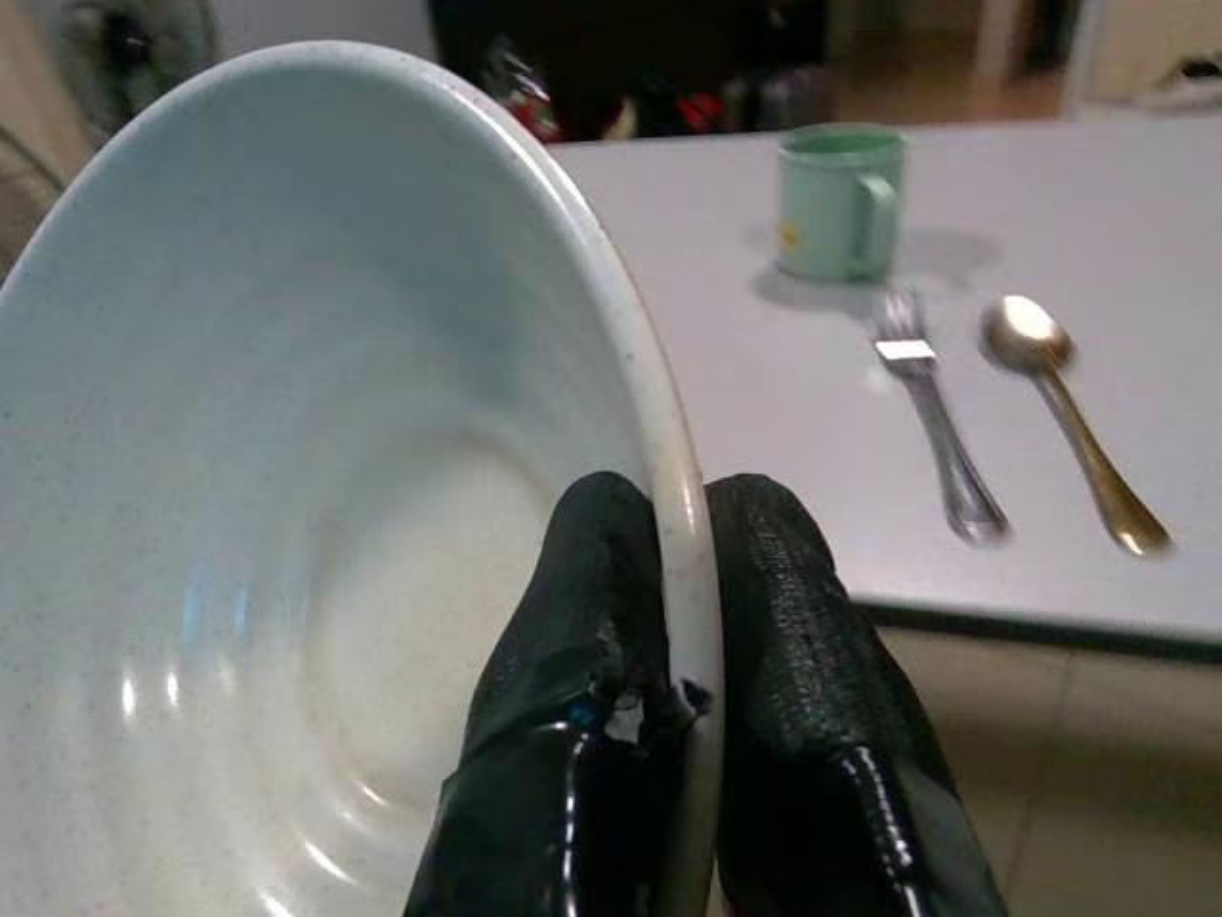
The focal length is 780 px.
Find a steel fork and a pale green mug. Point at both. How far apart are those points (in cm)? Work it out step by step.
Steel fork: at (936, 413), depth ≈ 38.2 cm
Pale green mug: at (835, 197), depth ≈ 49.4 cm
Difference across the image ≈ 14.4 cm
Depth difference = 49.4 − 38.2 = 11.2 cm
Straight-line distance = √(difference across the image² + depth difference²) = √(14.4² + 11.2²) = 18.2 cm
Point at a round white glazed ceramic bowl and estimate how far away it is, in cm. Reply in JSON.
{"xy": [289, 499], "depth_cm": 15.0}
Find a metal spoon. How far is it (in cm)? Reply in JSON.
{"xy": [1072, 413], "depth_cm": 36.6}
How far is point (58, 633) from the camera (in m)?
0.149
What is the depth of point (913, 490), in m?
0.338
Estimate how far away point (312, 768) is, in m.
0.144
